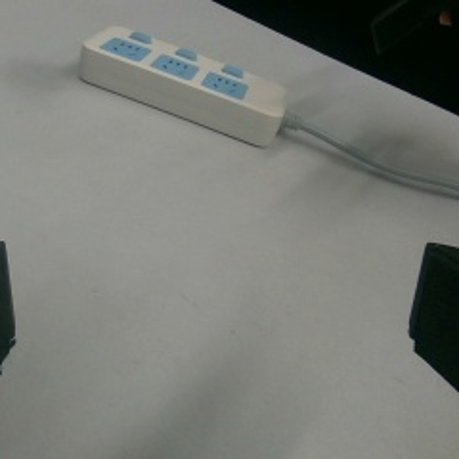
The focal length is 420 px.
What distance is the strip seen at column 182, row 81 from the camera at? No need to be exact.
31 centimetres
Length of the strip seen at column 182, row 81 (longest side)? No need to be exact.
16 centimetres
